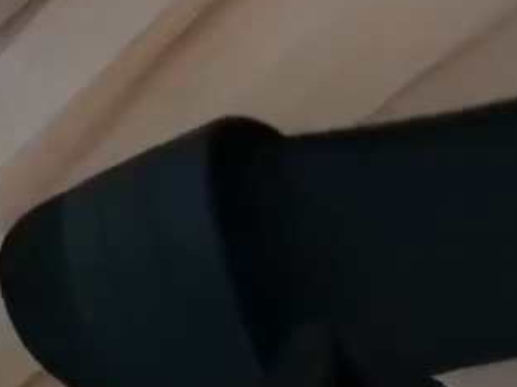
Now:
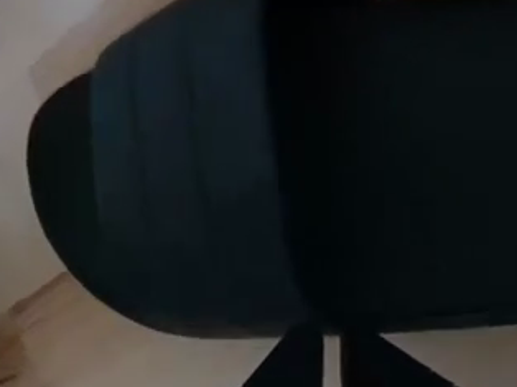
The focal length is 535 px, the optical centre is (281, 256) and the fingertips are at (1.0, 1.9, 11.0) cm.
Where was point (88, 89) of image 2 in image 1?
[59, 218]
